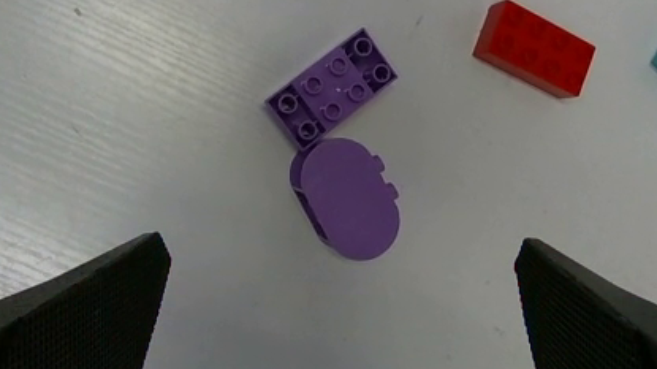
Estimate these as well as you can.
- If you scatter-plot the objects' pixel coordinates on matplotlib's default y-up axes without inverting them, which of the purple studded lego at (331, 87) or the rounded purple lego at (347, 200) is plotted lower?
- the purple studded lego
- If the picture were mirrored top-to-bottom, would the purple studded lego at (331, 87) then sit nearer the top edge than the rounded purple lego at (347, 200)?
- no
